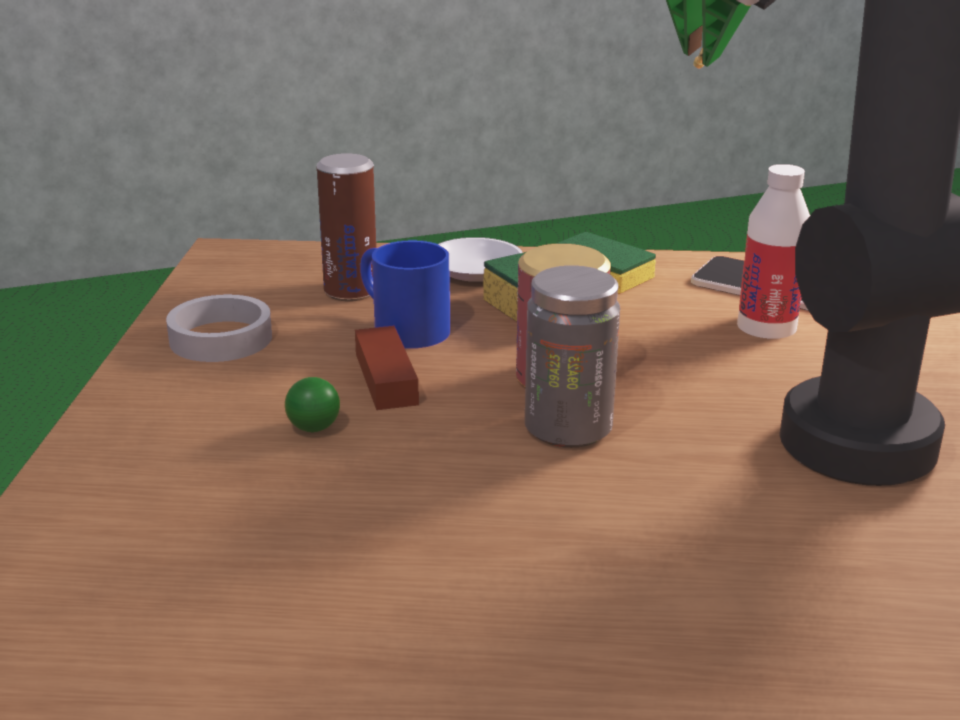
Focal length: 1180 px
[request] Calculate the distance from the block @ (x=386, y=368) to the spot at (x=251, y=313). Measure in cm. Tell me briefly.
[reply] ~19.0 cm
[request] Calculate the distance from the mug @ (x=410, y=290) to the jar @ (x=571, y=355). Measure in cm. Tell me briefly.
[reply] ~21.8 cm
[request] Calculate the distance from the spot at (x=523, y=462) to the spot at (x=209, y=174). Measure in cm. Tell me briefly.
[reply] ~272.4 cm
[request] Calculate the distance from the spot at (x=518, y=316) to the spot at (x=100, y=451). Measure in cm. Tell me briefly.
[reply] ~34.4 cm
